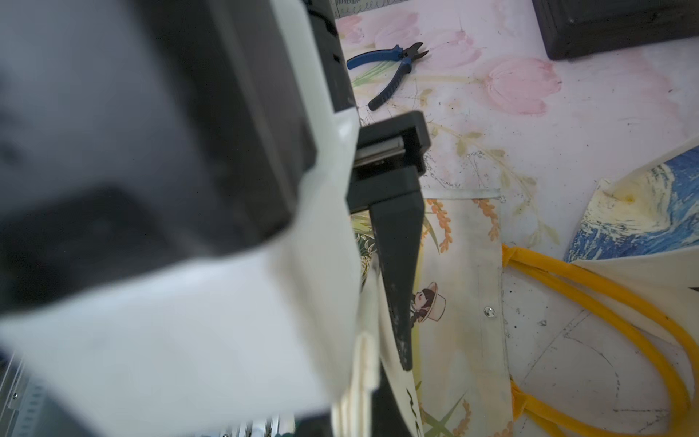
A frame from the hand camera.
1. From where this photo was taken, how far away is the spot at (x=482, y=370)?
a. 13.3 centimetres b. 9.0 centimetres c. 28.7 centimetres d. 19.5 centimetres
c. 28.7 centimetres
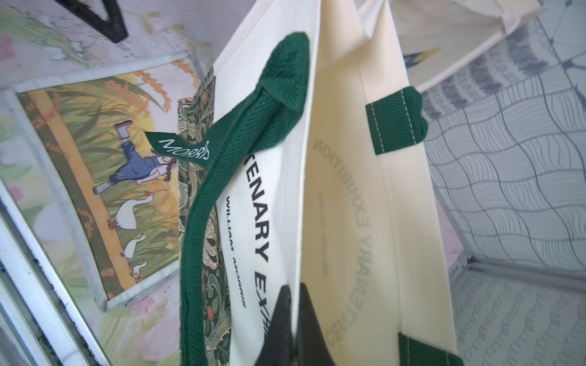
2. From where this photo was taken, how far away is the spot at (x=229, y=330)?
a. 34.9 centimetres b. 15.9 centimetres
b. 15.9 centimetres
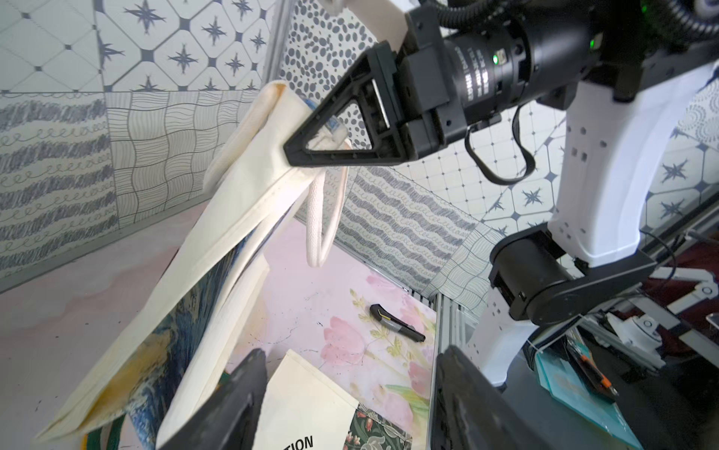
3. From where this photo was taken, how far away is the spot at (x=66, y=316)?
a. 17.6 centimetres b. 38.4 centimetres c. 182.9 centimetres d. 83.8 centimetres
b. 38.4 centimetres
